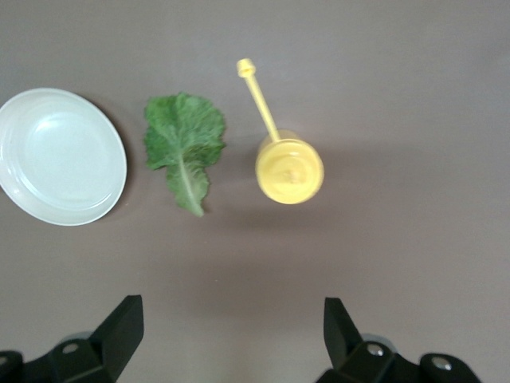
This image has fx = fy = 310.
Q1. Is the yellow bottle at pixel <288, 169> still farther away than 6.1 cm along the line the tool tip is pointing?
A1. yes

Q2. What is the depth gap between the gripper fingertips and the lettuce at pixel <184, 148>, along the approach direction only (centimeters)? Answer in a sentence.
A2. Ignoring sideways offset, the lettuce at pixel <184, 148> is ahead of the fingertips along the tool axis by 28.7 cm.

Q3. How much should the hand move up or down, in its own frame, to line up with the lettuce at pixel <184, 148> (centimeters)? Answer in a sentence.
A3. The gripper's vertical error to the lettuce at pixel <184, 148>, expressed in its own frame, is 9.1 cm up.

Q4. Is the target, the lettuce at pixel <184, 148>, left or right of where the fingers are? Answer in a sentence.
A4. Aligning the TCP with the lettuce at pixel <184, 148> requires a shift to the left.

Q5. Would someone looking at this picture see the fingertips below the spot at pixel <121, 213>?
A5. Yes.

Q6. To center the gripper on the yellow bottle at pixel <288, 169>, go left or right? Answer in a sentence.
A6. Measured against the claw, the yellow bottle at pixel <288, 169> lies right.

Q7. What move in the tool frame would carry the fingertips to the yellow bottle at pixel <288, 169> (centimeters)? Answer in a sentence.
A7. In the end effector's own frame, reaching the yellow bottle at pixel <288, 169> takes a move of 4.2 cm to the right, 6.7 cm up and 13.0 cm forward.

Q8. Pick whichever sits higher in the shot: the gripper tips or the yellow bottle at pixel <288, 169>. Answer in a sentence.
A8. The yellow bottle at pixel <288, 169> is higher in the shot.

